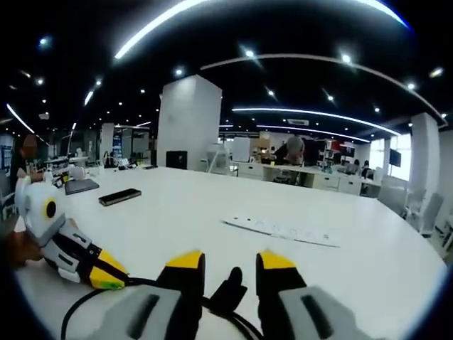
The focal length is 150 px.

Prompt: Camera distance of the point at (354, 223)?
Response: 33 cm

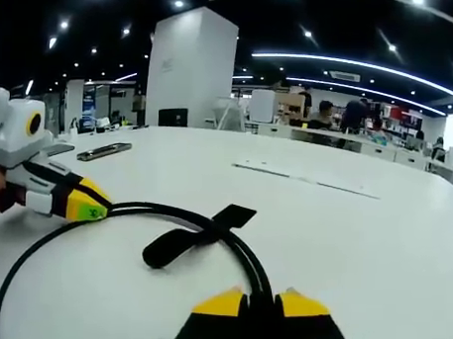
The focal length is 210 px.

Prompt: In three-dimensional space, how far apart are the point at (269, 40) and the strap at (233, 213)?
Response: 480 cm

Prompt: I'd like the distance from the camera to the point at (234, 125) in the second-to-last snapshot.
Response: 508 cm

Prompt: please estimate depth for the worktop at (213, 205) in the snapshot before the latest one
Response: 47 cm

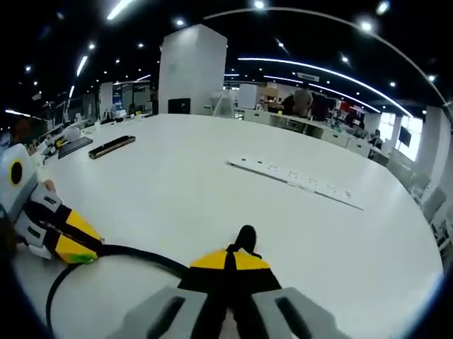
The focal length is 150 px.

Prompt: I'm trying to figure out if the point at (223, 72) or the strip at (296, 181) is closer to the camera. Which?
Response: the strip at (296, 181)

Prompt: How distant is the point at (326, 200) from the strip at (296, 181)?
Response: 7 cm

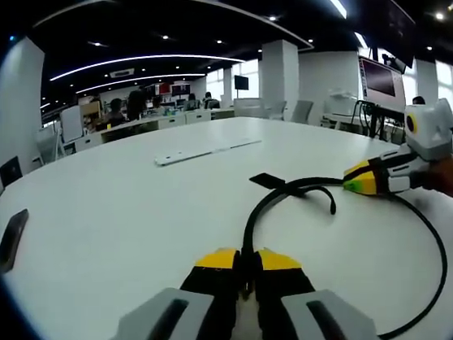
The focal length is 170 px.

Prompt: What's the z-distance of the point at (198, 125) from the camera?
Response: 87 cm

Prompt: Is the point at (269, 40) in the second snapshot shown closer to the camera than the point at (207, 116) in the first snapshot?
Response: no

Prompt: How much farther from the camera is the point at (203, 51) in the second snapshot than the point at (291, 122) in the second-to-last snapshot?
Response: 41 cm

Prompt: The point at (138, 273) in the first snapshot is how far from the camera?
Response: 16 cm

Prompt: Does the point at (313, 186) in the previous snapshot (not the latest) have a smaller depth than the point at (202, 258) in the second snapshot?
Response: no

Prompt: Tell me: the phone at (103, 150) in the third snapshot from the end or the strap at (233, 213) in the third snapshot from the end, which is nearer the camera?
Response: the strap

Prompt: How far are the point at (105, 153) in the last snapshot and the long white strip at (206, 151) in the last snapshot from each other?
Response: 40 cm

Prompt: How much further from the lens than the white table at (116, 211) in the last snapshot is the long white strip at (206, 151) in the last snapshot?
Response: 23 cm

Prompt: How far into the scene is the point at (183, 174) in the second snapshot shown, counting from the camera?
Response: 36 cm

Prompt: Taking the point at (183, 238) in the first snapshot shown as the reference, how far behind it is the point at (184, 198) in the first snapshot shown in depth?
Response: 24 cm

